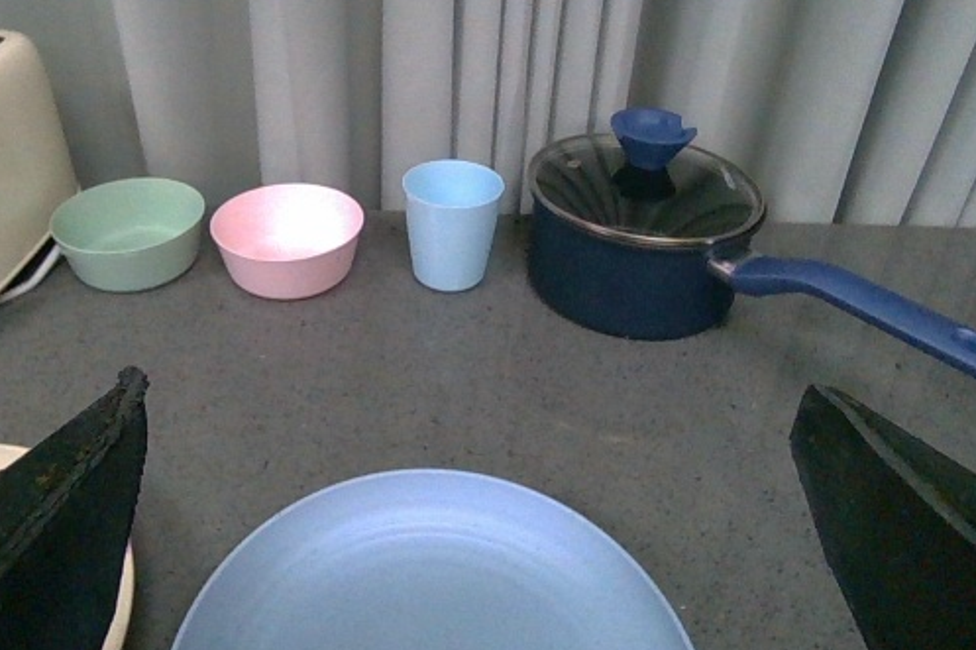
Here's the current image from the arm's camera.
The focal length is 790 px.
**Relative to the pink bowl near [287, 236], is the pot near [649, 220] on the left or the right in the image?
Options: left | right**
right

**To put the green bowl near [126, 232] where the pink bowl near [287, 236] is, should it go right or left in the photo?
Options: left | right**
right

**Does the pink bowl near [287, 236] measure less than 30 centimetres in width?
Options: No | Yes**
Yes

